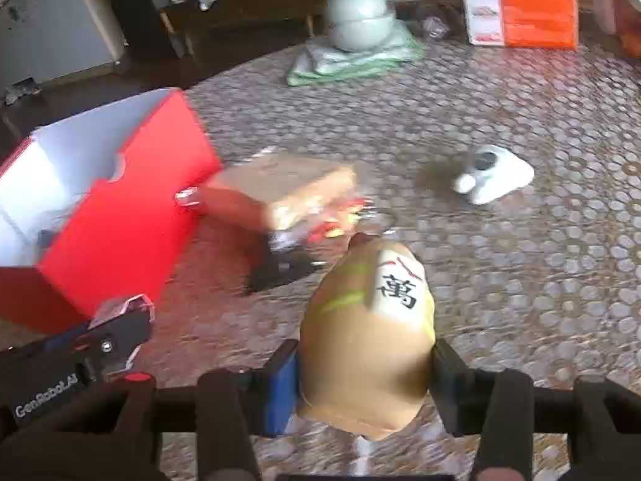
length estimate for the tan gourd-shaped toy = 5.7 centimetres
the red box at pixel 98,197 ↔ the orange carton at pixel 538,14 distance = 46.3 centimetres
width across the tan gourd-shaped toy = 3.7 centimetres
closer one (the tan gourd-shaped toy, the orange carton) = The tan gourd-shaped toy
